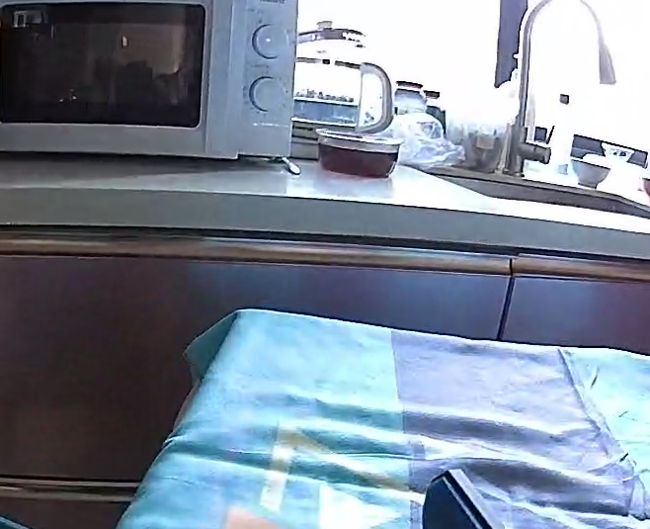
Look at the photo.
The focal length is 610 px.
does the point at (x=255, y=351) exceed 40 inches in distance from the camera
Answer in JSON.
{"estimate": false}
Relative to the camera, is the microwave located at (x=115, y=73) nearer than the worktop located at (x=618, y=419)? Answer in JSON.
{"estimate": false}
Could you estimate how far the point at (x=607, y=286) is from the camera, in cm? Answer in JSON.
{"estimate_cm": 82.7}
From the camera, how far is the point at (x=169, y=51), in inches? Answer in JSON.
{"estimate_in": 29.3}
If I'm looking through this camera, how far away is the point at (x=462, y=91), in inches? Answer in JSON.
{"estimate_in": 48.8}
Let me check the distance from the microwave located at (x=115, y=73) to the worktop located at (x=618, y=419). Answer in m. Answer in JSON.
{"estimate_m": 0.698}
